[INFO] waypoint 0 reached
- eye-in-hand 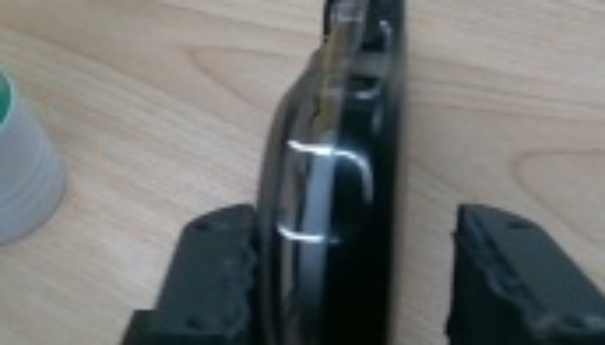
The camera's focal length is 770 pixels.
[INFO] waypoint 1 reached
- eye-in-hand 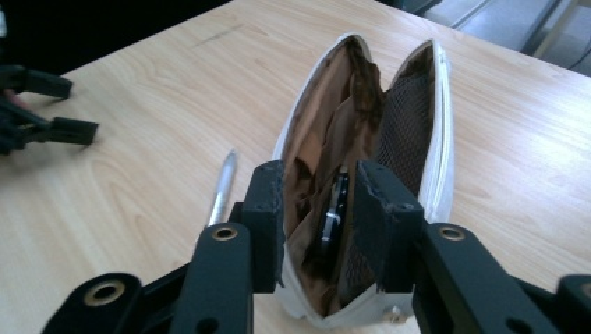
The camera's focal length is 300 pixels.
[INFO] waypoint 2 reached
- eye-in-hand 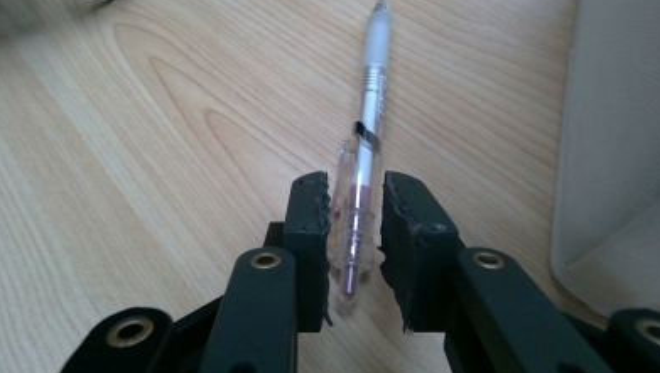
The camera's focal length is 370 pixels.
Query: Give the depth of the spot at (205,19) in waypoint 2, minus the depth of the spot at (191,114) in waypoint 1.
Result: -14.5 cm
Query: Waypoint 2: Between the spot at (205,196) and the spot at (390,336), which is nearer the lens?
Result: the spot at (390,336)
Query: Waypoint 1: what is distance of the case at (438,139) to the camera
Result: 15.4 cm
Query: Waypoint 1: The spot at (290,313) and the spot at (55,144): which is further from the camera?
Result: the spot at (55,144)
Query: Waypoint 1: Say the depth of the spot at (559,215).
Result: 24.9 cm
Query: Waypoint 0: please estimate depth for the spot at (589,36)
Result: 16.0 cm
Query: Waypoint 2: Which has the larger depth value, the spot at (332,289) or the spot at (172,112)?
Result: the spot at (172,112)
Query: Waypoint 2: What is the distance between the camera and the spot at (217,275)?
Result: 12.0 cm
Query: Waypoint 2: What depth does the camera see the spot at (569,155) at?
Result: 12.5 cm
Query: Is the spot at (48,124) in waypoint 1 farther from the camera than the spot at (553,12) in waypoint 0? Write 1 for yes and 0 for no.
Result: 1
